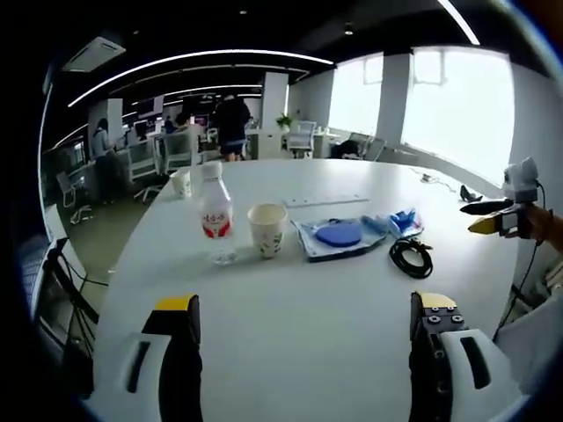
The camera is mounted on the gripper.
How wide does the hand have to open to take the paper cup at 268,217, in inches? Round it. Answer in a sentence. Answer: The physical width of the paper cup at 268,217 comes out to 2 inches.
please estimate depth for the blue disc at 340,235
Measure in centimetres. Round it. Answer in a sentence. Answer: The blue disc at 340,235 lies at roughly 40 centimetres from the camera.
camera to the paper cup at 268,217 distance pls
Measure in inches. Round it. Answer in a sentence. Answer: The paper cup at 268,217 sits 14 inches from the camera.
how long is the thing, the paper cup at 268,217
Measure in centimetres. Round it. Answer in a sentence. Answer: The overall length of the paper cup at 268,217 works out to 10 centimetres.
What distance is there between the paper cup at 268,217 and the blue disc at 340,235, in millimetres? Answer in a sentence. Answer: The distance of the paper cup at 268,217 from the blue disc at 340,235 is about 162 millimetres.
